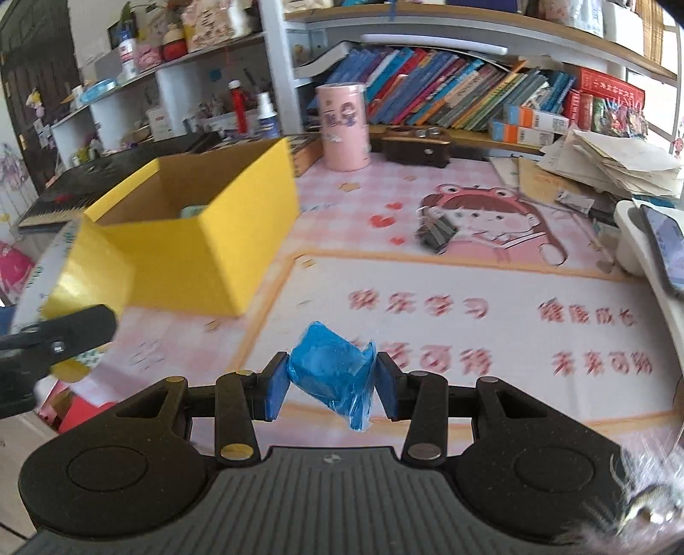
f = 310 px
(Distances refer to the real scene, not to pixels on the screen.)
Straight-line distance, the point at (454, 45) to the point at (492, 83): 0.12 m.
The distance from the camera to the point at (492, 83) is 0.52 m.
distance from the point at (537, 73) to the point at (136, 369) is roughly 0.86 m
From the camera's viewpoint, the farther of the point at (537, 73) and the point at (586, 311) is the point at (537, 73).
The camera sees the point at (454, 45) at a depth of 0.48 m.
